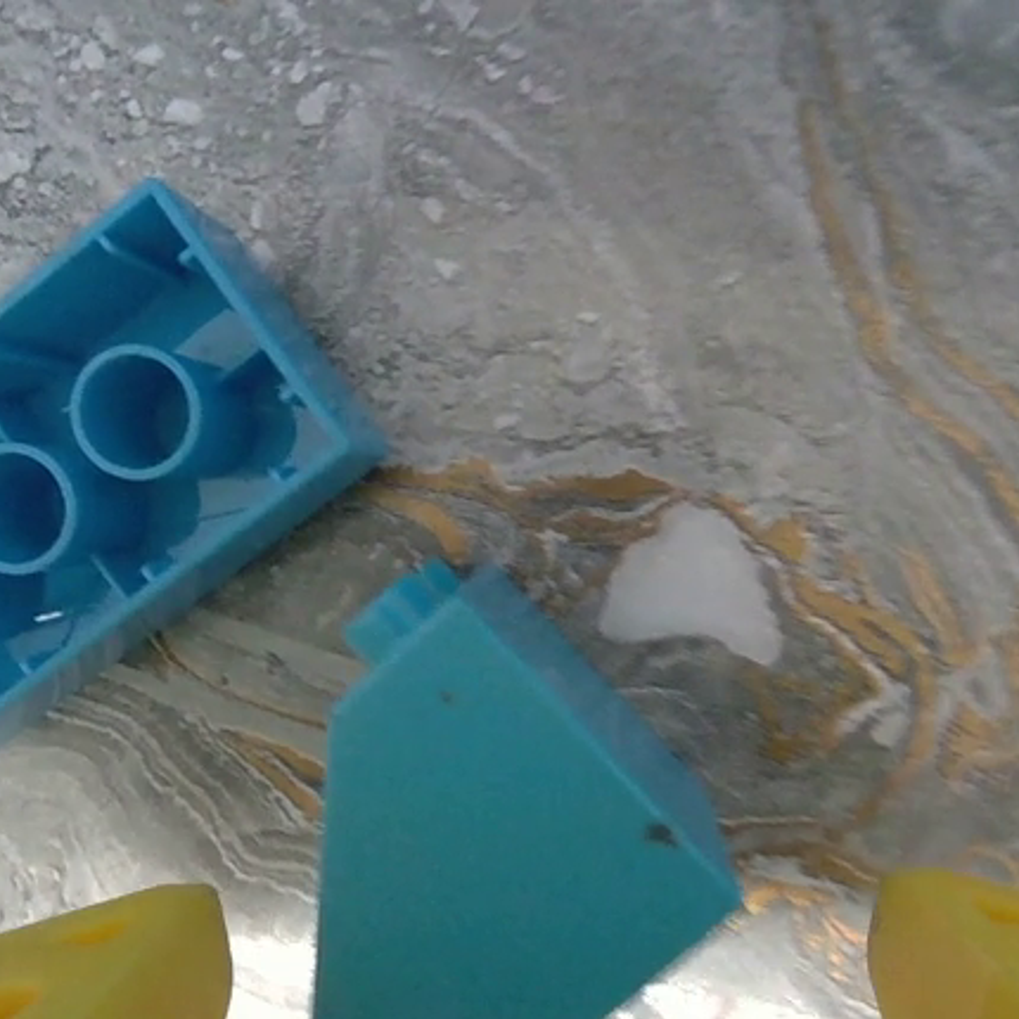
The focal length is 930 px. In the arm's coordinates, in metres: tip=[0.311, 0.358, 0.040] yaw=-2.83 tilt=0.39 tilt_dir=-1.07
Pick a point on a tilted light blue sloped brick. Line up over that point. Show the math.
Tilted light blue sloped brick: pixel (489, 866)
Spot straight below the gripper: (549, 920)
Error right in the image ≈ -0.004 m
Error up in the image ≈ 0.010 m
Image right, in the arm's axes = (cos(yaw), sin(yaw)) = (cos(-2.83), sin(-2.83)) = (-0.952, -0.307)
Image up, in the arm's axes = (-sin(yaw), cos(yaw)) = (0.307, -0.952)
Move = error right × image right + error up × image up = -0.004 × (-0.952, -0.307) + 0.010 × (0.307, -0.952) = (0.007, -0.008) m
New position = tip + move = (0.311, 0.358) + (0.007, -0.008) = (0.318, 0.350) m
Distance to move = √(0.007² + (-0.008)²) = 0.011 m
Already lined up (within 0.02 m)? 0.011 < 0.02, so yes
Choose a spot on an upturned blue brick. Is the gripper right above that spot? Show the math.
Upturned blue brick: pixel (39, 486)
Spot straight below the gripper: (549, 920)
Error right in the image ≈ -0.053 m
Error up in the image ≈ 0.045 m
Image right, in the arm's axes = (cos(yaw), sin(yaw)) = (cos(-2.83), sin(-2.83)) = (-0.952, -0.307)
Image up, in the arm's axes = (-sin(yaw), cos(yaw)) = (0.307, -0.952)
Move = error right × image right + error up × image up = -0.053 × (-0.952, -0.307) + 0.045 × (0.307, -0.952) = (0.064, -0.027) m
New position = tip + move = (0.311, 0.358) + (0.064, -0.027) = (0.375, 0.331) m
Distance to move = √(0.064² + (-0.027)²) = 0.069 m
Lined up (within 0.02 m)? 0.069 ≥ 0.02, so no
